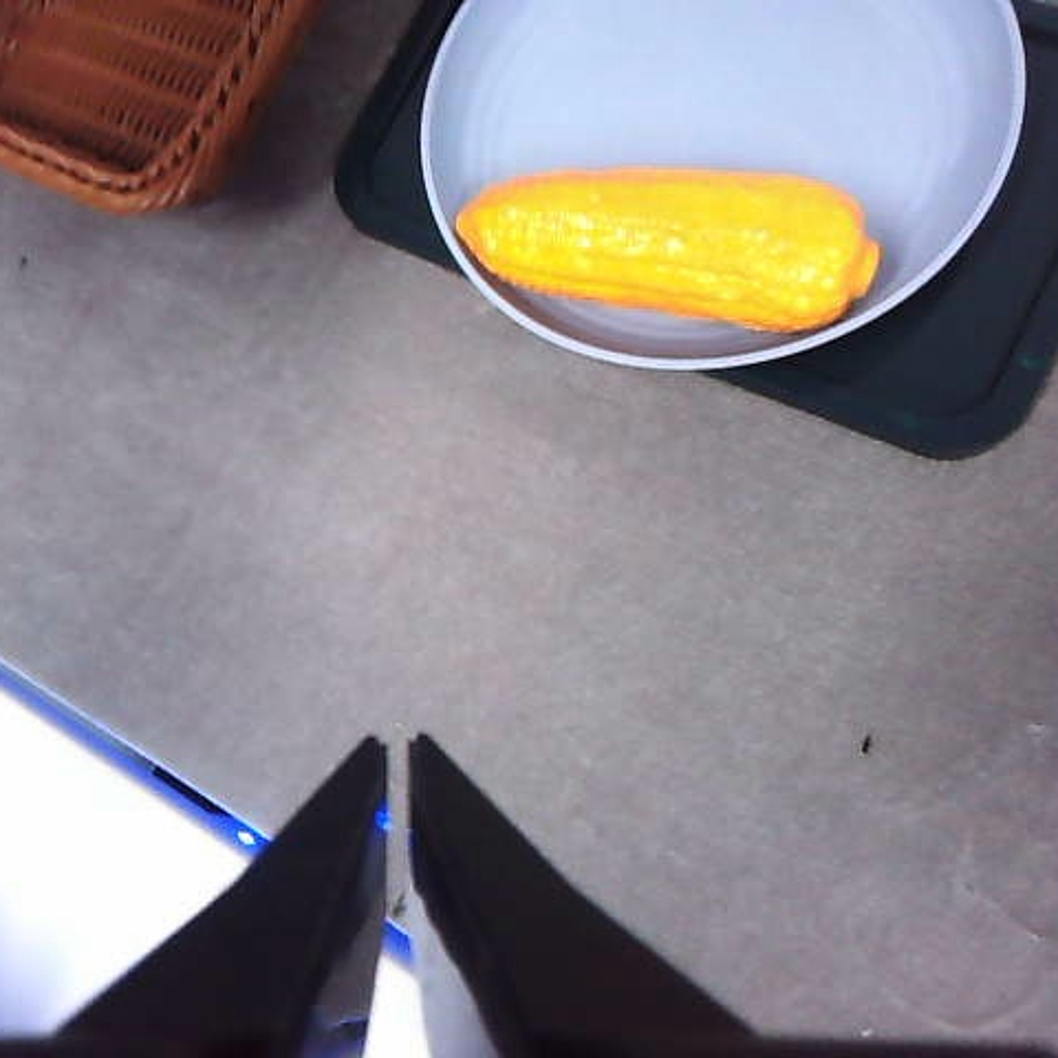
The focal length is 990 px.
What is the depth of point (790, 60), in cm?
36.6
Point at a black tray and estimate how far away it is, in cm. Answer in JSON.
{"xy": [940, 375], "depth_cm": 33.1}
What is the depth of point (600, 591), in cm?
34.8
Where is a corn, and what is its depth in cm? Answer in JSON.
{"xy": [763, 252], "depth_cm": 30.7}
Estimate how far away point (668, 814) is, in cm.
32.6
